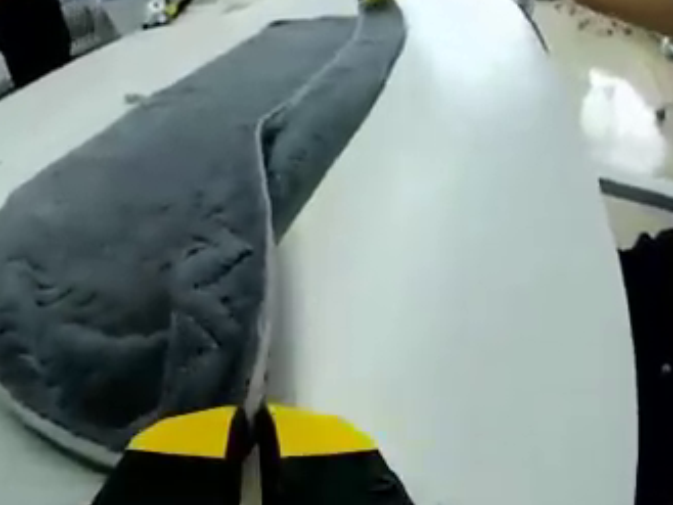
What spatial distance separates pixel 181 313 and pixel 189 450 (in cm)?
9.8

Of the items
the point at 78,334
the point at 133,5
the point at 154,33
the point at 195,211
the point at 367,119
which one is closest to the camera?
the point at 78,334

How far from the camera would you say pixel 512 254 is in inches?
7.63

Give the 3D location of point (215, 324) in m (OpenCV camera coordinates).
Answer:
(-0.048, 0.030, 0.170)

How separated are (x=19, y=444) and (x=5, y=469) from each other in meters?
0.01

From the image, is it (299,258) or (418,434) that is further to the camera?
(299,258)

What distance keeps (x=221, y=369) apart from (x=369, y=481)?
3.28 inches

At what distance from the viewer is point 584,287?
0.17 meters

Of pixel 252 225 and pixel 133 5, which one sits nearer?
pixel 252 225

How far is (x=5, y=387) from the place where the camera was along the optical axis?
15.0 cm

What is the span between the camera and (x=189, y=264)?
7.96 inches

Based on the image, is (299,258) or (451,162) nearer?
(299,258)

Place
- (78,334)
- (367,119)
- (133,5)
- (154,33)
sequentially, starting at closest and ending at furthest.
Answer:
(78,334) < (367,119) < (154,33) < (133,5)

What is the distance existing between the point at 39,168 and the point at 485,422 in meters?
0.44

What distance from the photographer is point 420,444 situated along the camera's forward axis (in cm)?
13.2

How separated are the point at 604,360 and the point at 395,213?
0.429 feet

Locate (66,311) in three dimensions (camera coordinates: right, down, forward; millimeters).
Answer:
(-132, 32, 185)

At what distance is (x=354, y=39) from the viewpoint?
0.50 m

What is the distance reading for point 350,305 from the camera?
18.4 centimetres

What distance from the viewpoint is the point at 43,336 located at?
17.1 centimetres

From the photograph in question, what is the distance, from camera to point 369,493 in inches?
3.11

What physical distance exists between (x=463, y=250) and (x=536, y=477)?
112 mm

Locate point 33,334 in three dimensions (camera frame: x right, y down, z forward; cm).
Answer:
(-14.5, 4.4, 17.3)
